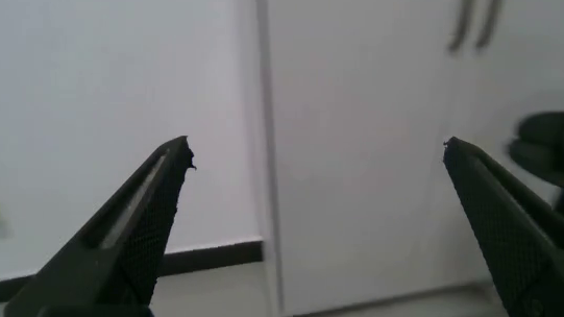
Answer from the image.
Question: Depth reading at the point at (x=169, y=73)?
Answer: ~68.6 centimeters

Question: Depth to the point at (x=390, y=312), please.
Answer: ~83.4 centimeters

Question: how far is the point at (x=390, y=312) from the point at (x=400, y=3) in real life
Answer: ~72.5 centimeters

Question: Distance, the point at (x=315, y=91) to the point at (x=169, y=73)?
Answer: ~37.2 centimeters

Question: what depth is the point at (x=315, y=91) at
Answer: ~44.3 centimeters

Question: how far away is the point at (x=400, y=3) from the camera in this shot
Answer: ~41.2 centimeters

